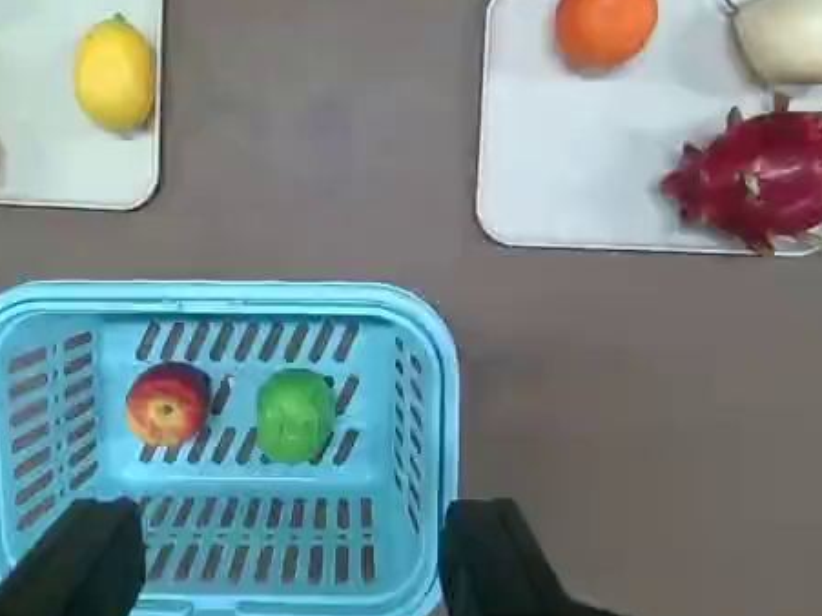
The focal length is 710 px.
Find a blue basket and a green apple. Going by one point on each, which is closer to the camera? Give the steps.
Blue basket: at (206, 607), depth ≈ 47.3 cm
Green apple: at (294, 410), depth ≈ 55.5 cm
Compare the depths: 47.3 < 55.5
Closer to the camera: blue basket
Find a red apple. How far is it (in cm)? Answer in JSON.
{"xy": [168, 403], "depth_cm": 56.6}
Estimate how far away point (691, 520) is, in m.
0.629
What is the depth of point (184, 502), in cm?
60.7
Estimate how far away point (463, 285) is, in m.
0.609
